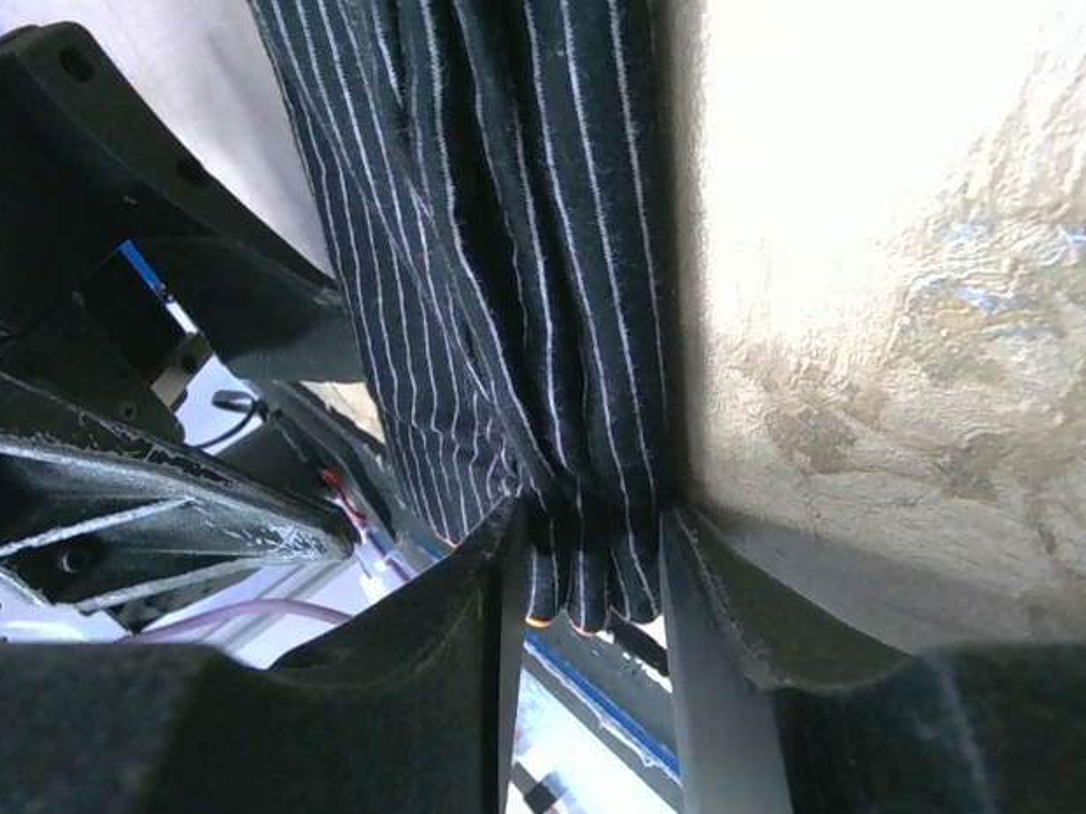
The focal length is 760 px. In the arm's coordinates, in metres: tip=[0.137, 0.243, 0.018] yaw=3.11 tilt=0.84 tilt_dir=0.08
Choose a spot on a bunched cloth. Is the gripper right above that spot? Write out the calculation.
Bunched cloth: at (514, 263)
Spot straight below the gripper: (596, 510)
Offset right in the image ≈ -0.020 m
Offset up in the image ≈ 0.050 m
Image right, in the arm's axes = (cos(yaw), sin(yaw)) = (cos(3.11), sin(3.11)) = (-1.000, 0.032)
Image up, in the arm's axes = (-sin(yaw), cos(yaw)) = (-0.032, -1.000)
Move = offset right × image right + offset up × image up = -0.020 × (-1.000, 0.032) + 0.050 × (-0.032, -1.000) = (0.018, -0.051) m
New position = tip + move = (0.137, 0.243) + (0.018, -0.051) = (0.155, 0.192) m
Length of the move = √(0.018² + (-0.051)²) = 0.054 m
Lined up (within 0.02 m)? 0.054 ≥ 0.02, so no
